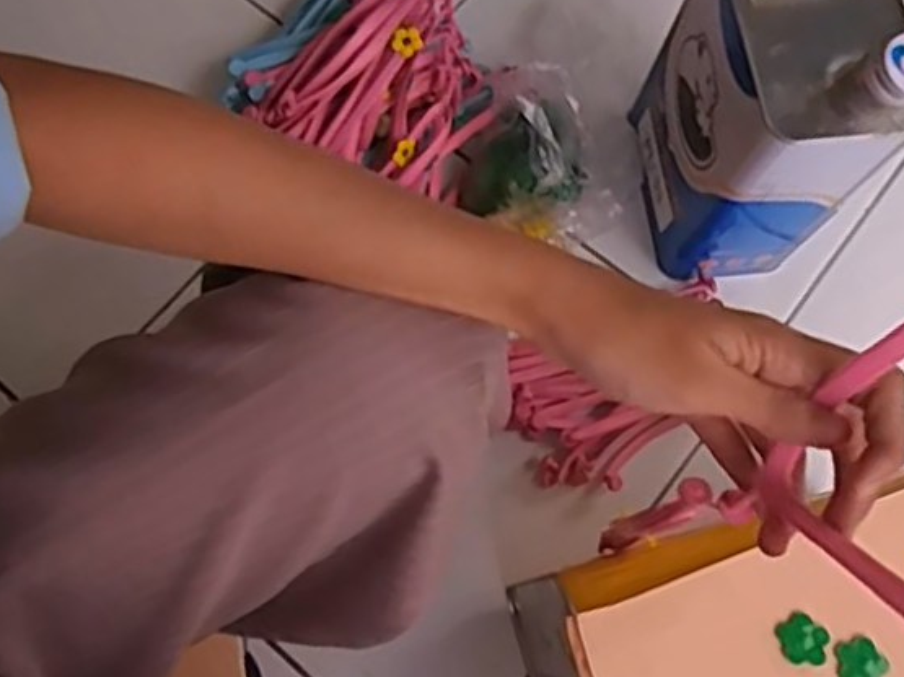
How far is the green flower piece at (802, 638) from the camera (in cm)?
44.5
